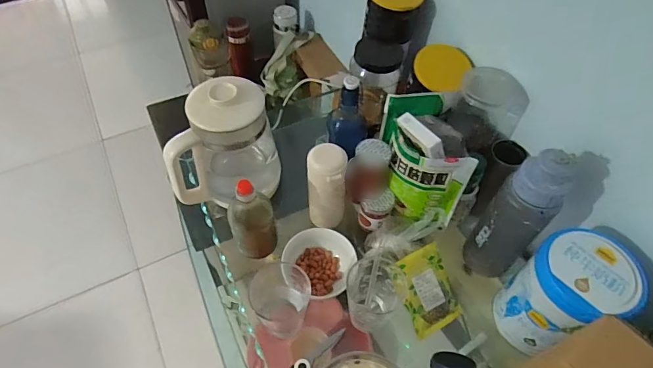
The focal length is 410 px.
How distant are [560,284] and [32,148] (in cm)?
183.4

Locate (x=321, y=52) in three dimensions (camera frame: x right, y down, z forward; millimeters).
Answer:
(-15, -390, 1214)

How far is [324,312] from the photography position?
38.80 inches

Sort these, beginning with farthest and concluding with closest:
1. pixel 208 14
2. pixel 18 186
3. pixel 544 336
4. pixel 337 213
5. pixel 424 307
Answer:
1. pixel 18 186
2. pixel 208 14
3. pixel 337 213
4. pixel 424 307
5. pixel 544 336

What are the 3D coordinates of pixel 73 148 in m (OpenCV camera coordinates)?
(-1.010, -0.140, 1.634)

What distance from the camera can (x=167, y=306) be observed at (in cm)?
118.8

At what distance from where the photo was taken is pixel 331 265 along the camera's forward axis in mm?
715

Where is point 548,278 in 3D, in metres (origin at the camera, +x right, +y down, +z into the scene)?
(0.293, 0.124, 0.539)

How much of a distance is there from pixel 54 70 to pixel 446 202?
171.1 cm

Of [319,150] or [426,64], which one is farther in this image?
[426,64]

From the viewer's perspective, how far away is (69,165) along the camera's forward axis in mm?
1567

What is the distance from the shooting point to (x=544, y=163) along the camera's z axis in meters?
0.53

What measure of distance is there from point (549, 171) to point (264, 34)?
3.338 ft

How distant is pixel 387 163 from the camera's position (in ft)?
2.26

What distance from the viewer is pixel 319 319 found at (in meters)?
0.98

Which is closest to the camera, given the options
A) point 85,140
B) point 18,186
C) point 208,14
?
point 208,14

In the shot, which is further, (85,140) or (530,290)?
(85,140)

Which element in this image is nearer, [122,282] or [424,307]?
[424,307]

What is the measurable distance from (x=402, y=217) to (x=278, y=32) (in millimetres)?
791

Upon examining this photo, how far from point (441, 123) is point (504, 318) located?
326 mm

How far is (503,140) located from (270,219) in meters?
0.42

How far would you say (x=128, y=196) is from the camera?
1.44 m

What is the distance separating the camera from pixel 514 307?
616 millimetres
